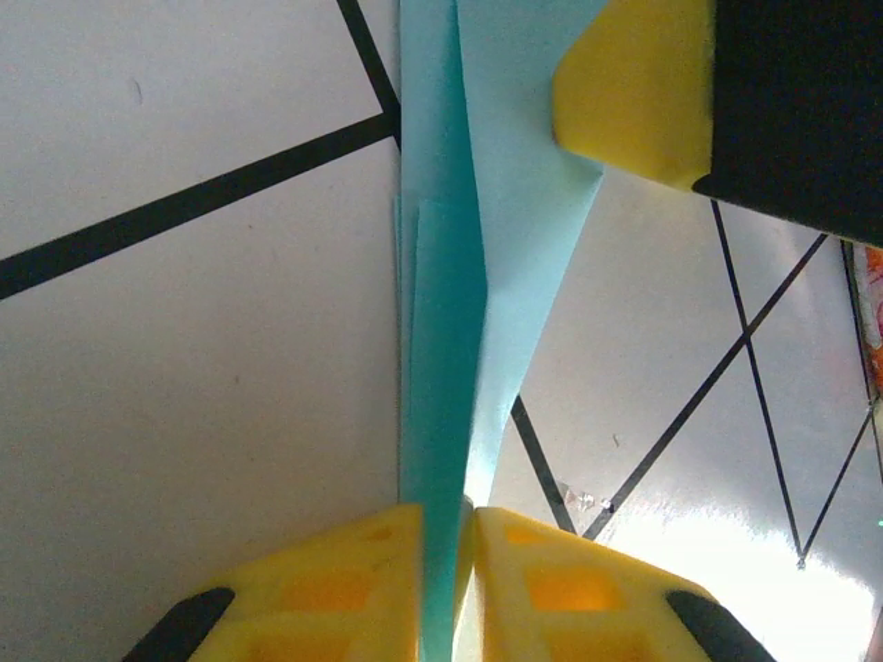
| offset from gripper axis to the light-blue paper at pixel (494, 203) | right: 1 cm / up: 5 cm |
| forward end effector travel left to the light-blue paper at pixel (494, 203) | 4 cm |
